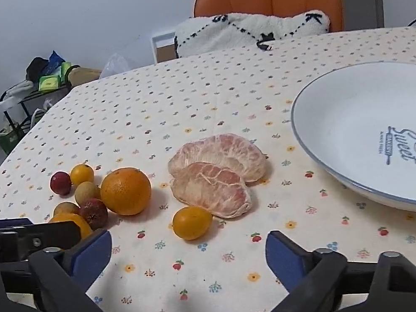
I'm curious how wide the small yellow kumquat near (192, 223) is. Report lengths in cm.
Approximately 2.6 centimetres.
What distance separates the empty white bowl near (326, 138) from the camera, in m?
Approximately 0.247 metres.
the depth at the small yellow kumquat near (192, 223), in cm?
Approximately 21.3 centimetres.
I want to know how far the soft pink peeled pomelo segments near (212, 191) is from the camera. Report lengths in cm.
Approximately 23.5 centimetres.
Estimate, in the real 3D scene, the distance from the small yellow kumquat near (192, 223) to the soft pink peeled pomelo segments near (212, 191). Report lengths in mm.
Approximately 34 millimetres.
